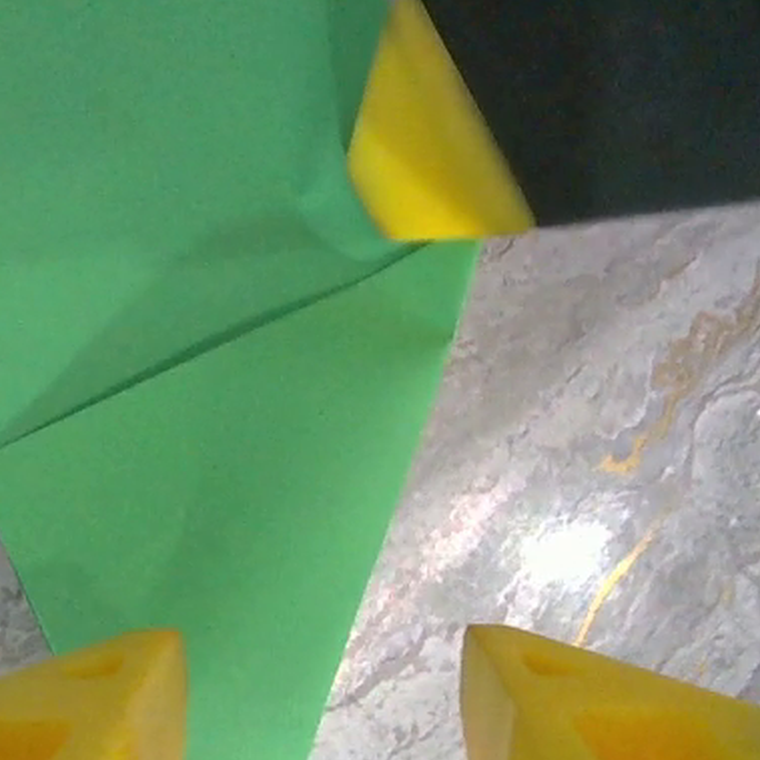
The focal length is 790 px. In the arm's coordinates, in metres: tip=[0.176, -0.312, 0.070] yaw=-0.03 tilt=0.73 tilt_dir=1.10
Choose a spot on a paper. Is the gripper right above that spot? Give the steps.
Paper: at (87, 103)
Going straight down, the gripper lands at: (225, 629)
Gap right in the picture ≈ -0.029 m
Gap up in the picture ≈ 0.090 m
Picture right, in the arm's axes = (cos(yaw), sin(yaw)) = (cos(-0.03), sin(-0.03)) = (1.000, -0.030)
Picture up, in the arm's axes = (-sin(yaw), cos(yaw)) = (0.030, 1.000)
Move = gap right × picture right + gap up × picture up = -0.029 × (1.000, -0.030) + 0.090 × (0.030, 1.000) = (-0.026, 0.091) m
New position = tip + move = (0.176, -0.312) + (-0.026, 0.091) = (0.150, -0.221) m
Distance to move = √((-0.026)² + 0.091²) = 0.095 m
Lined up (within 0.02 m)? 0.095 ≥ 0.02, so no
